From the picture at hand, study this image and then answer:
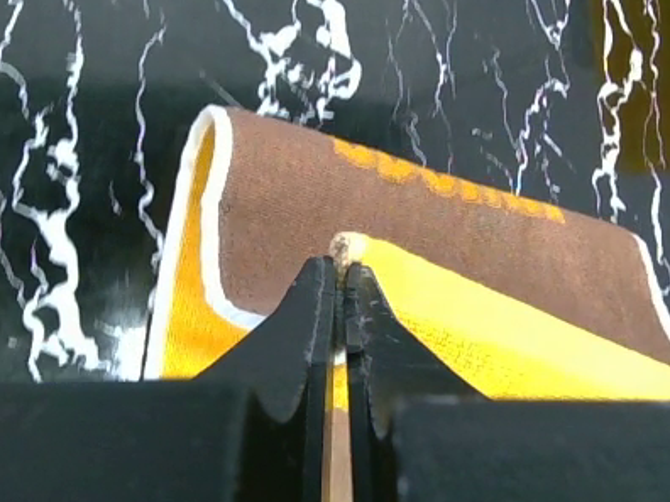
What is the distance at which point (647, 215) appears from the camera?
1.365 feet

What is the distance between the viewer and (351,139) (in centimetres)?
32.1

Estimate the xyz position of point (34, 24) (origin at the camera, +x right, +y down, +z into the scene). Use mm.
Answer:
(-120, -90, 257)

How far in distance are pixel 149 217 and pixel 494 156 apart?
0.623ft

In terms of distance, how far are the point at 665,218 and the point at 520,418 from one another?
443mm

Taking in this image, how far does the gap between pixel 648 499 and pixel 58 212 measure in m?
0.263

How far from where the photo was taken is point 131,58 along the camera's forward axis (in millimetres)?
274

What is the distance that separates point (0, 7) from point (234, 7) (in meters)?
0.096

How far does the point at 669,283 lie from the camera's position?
0.424 meters

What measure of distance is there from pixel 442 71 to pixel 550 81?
0.079m

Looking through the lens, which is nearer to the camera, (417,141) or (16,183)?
(16,183)

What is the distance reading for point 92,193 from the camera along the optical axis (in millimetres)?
267

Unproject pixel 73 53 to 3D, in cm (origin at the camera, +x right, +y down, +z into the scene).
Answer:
(-10.6, -8.1, 26.4)

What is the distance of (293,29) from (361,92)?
0.148ft

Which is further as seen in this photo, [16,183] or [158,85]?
[158,85]

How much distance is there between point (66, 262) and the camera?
10.36 inches

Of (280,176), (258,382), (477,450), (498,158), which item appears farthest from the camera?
(498,158)

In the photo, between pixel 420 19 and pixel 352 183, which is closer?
pixel 352 183

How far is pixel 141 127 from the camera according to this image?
27.6cm

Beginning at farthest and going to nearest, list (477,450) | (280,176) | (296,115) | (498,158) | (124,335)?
(498,158), (296,115), (124,335), (280,176), (477,450)

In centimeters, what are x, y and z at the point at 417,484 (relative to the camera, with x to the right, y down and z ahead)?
(0.4, 1.1, 3.3)

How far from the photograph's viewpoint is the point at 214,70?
29.0 centimetres

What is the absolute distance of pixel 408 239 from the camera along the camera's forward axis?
10.63 inches
